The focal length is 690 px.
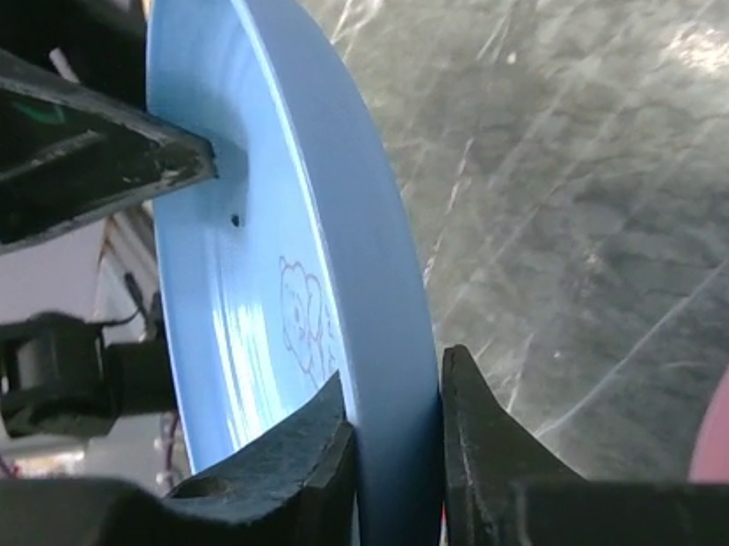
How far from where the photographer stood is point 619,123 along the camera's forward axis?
26.4cm

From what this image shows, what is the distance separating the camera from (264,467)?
82 millimetres

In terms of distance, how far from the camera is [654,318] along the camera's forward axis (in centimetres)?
25.1

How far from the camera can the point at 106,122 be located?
0.217 meters

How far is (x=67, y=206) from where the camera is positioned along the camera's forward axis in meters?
0.238

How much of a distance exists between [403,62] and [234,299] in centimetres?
18.7

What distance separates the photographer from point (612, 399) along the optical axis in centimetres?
26.6

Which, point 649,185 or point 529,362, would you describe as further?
point 529,362

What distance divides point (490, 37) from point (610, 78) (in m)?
0.075

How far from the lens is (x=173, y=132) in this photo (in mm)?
215

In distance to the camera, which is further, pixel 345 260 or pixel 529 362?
pixel 529 362

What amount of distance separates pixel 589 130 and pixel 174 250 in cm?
17.2

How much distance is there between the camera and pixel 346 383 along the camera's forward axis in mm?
100

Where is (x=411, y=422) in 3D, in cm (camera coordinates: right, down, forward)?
(0.7, 2.3, 10.5)

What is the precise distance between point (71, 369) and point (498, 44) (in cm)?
38.6

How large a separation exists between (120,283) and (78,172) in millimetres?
582

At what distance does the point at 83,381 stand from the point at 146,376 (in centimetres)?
5.4

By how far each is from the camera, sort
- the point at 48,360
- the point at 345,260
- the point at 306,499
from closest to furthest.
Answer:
the point at 306,499 < the point at 345,260 < the point at 48,360

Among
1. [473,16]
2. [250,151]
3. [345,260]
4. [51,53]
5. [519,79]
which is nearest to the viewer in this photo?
[345,260]

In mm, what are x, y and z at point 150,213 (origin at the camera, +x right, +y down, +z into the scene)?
(-214, -60, 721)

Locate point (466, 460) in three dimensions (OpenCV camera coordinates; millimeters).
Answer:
(12, 23, 83)

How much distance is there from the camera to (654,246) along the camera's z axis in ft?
0.825
